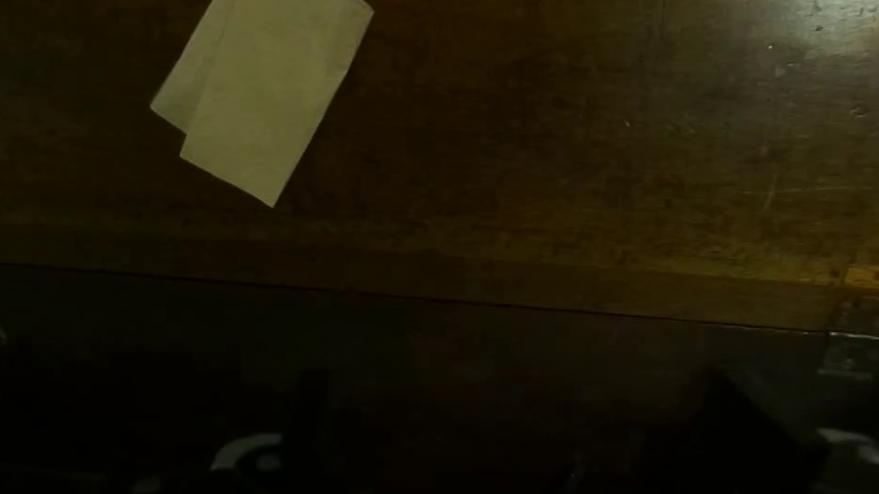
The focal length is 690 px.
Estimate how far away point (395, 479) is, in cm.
65.0
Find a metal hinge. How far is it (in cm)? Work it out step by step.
Location: (858, 336)
Edge pixels: (847, 376), (870, 297)
Apparent size = sqrt((870 - 847)^2 + (376 - 297)^2) = 82 px
Physical size ≈ 6.5 cm
Depth = focal length * physical size / apparent size = 690 * 6.5 / 82 = 54.7 cm
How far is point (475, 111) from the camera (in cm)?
50.9
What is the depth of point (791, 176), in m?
0.488
